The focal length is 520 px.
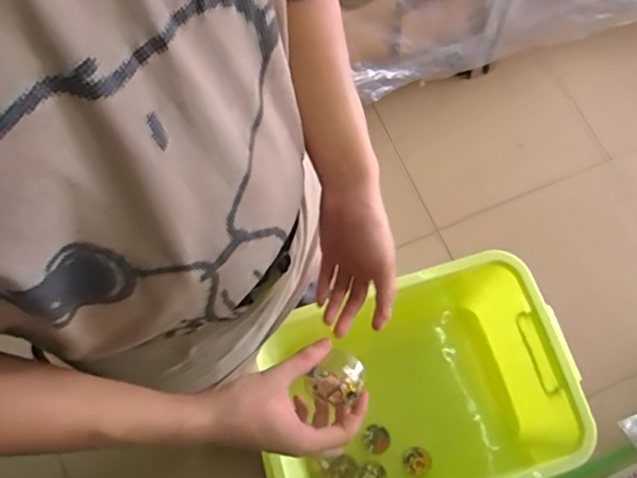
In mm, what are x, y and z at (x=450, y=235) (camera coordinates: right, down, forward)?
(408, -11, 1596)

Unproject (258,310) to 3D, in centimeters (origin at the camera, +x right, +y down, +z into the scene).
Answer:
(-6.6, 8.0, 58.2)

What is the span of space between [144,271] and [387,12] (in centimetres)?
125.2

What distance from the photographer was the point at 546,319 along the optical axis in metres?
0.847

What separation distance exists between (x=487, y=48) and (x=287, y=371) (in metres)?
1.547

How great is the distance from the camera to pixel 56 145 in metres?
0.253

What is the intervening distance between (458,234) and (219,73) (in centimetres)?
137.9

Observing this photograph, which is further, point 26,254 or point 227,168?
point 227,168

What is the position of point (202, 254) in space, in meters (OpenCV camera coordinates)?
(-0.081, 0.012, 0.375)

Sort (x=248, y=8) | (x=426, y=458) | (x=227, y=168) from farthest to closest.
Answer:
(x=426, y=458) > (x=227, y=168) > (x=248, y=8)

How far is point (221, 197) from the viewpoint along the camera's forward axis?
1.172 ft

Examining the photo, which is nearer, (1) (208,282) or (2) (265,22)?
(2) (265,22)

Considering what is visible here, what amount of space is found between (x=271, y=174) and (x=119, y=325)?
0.535ft

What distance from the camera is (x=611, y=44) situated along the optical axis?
1.803 metres

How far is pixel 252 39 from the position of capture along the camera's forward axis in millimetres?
323

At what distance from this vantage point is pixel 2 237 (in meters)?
0.255

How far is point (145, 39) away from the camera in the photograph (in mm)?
255

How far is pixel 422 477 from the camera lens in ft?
3.397

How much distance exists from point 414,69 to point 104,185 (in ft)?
4.612

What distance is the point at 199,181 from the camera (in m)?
0.335

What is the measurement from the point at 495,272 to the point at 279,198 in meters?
0.807

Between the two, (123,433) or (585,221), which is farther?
(585,221)

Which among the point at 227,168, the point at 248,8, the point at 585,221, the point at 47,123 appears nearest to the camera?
the point at 47,123
